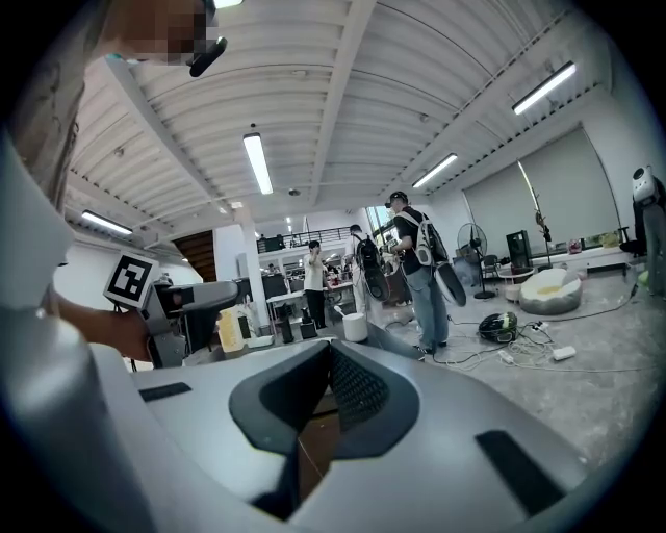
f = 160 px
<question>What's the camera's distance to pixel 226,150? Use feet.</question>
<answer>5.1</answer>
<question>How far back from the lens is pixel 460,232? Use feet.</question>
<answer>8.9</answer>
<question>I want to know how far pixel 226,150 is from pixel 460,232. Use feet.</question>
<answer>14.1</answer>
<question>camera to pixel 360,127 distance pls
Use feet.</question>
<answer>5.7</answer>
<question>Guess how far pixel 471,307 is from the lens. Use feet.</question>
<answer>6.9</answer>
